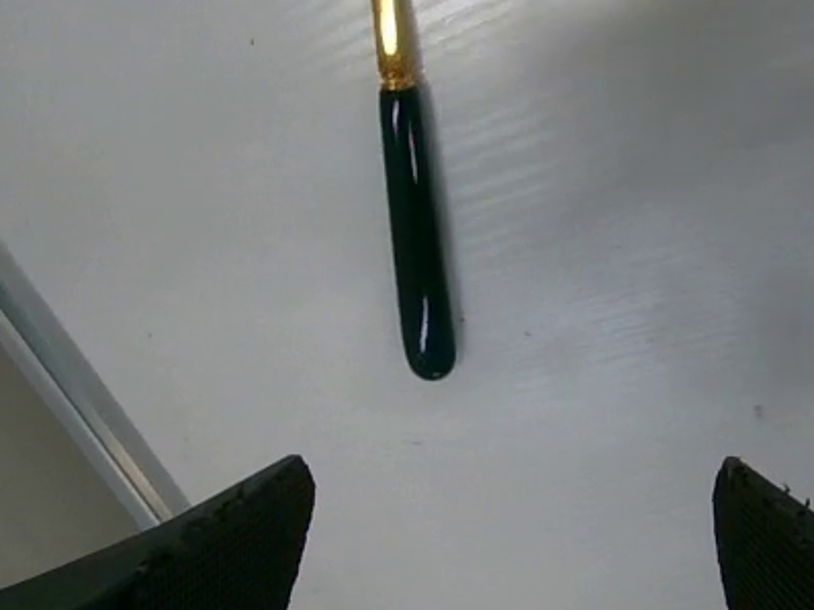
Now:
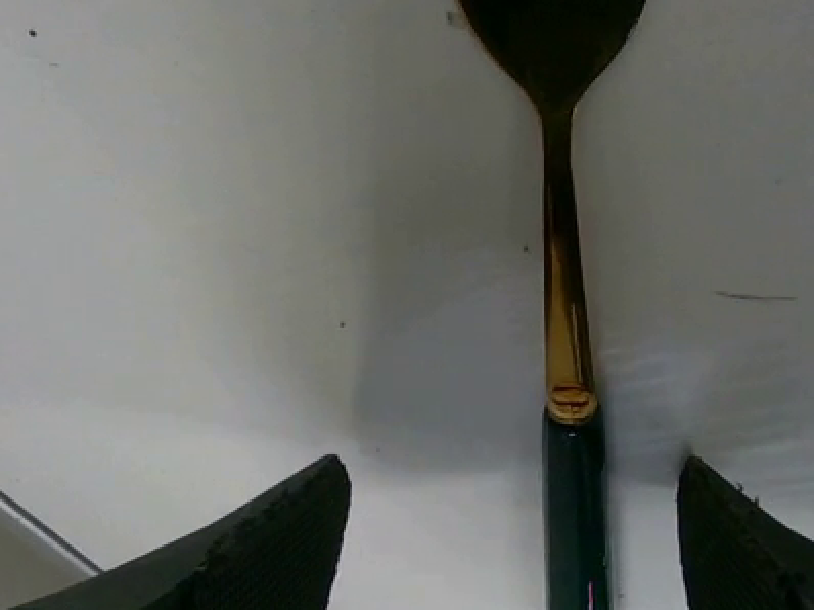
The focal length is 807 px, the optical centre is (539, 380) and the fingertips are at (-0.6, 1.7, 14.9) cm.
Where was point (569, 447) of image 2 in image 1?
[397, 123]
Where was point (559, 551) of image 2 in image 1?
[400, 249]
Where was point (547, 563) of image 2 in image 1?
[397, 263]
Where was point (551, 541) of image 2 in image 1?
[394, 233]
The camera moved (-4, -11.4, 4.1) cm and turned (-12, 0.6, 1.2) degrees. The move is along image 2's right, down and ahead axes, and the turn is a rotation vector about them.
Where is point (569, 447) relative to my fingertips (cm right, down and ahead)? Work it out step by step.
Same point in image 1: (397, 123)
Lens distortion: small
Without the rotation = (397, 123) rotated by (12, -0.6, -1.2) degrees = (366, -77)
Shift in y = -77 - 447 = -524 px
Pixels from centre = -77 - 380 = -457 px
Depth = (focal length * move down - pixels from centre * move ahead) / shift = (807 * (-11.4) - (-457) * 4.1) / (-524) = (-9199.8 - (-1873.7)) / (-524) = -7326.1 / (-524) = 14.0 cm
Right of the camera = (x - centre x) * depth / focal length = (569 - 539) * 14.0 / 807 = 0.5 cm
Down from the camera = (y - centre y) * depth / focal length = (447 - 380) * 14.0 / 807 = 1.2 cm
Offset = (right, down, depth) - fingertips = (0.5, 1.2, 14.0) - (-0.6, 1.7, 14.9) = (1.1, -0.5, -0.9) cm
Is that point where the fingertips would close? maybe
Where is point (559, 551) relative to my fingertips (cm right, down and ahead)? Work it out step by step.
Same point in image 1: (400, 249)
Lens distortion: small
Without the rotation = (400, 249) rotated by (12, -0.6, -1.2) degrees = (378, 70)
Shift in y = 70 - 551 = -481 px
Pixels from centre = 70 - 380 = -310 px
Depth = (focal length * move down - pixels from centre * move ahead) / shift = (807 * (-11.4) - (-310) * 4.1) / (-481) = (-9199.8 - (-1271)) / (-481) = -7928.8 / (-481) = 16.5 cm
Right of the camera = (x - centre x) * depth / focal length = (559 - 539) * 16.5 / 807 = 0.4 cm
Down from the camera = (y - centre y) * depth / focal length = (551 - 380) * 16.5 / 807 = 3.5 cm
Offset = (right, down, depth) - fingertips = (0.4, 3.5, 16.5) - (-0.6, 1.7, 14.9) = (1.0, 1.8, 1.6) cm
Is that point where the fingertips would close? no
